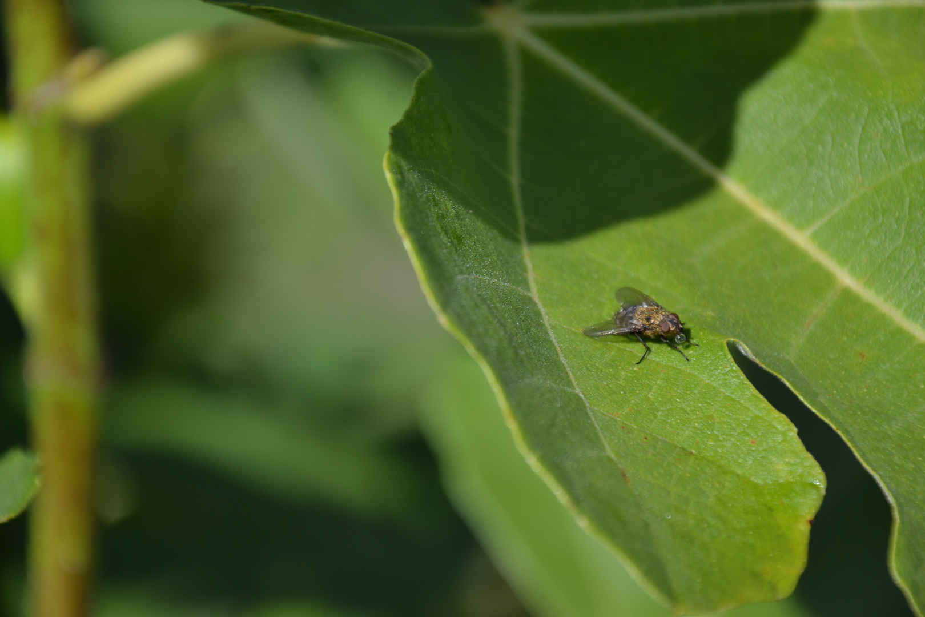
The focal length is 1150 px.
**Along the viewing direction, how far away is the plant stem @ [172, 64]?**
Roughly 4.3 inches from the viewpoint.

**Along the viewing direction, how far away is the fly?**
Roughly 3.6 inches from the viewpoint.

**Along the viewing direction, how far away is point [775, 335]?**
Roughly 3.7 inches from the viewpoint.

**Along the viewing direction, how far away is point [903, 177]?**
Roughly 4.0 inches from the viewpoint.

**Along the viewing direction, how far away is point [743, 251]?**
Roughly 3.9 inches from the viewpoint.

